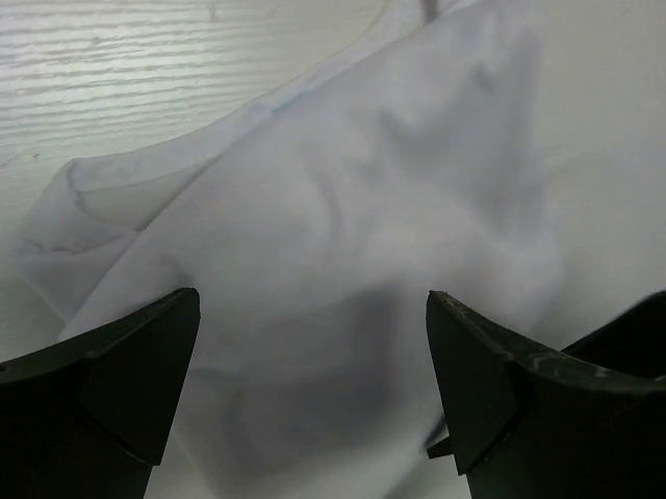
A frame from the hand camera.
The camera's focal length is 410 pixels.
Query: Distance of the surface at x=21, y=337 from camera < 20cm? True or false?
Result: true
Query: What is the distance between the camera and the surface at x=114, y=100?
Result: roughly 14.2cm
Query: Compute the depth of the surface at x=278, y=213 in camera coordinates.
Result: roughly 17.8cm
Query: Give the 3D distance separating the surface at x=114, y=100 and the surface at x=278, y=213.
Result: roughly 7.4cm
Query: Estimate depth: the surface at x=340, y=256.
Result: roughly 19.7cm
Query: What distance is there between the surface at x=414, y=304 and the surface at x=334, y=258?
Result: roughly 6.1cm
